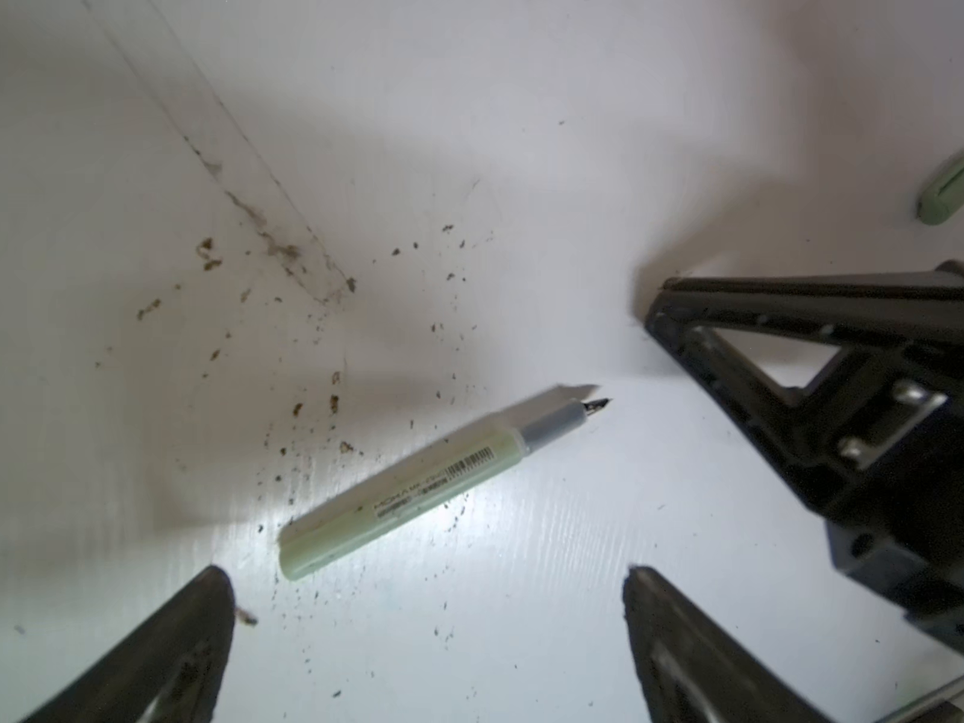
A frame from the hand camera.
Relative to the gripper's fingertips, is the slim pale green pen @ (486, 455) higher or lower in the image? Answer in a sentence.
In the image, the slim pale green pen @ (486, 455) appears higher than the gripper's fingertips.
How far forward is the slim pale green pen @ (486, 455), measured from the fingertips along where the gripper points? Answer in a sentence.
Projected onto the approach axis, the distance from the fingertips to the slim pale green pen @ (486, 455) comes to 0.05 meters.
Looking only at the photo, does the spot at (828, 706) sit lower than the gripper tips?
Yes.
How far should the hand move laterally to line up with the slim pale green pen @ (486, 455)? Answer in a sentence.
Seen from the wrist camera, the slim pale green pen @ (486, 455) is offset from the fingertips by 0.02 meters to the right.
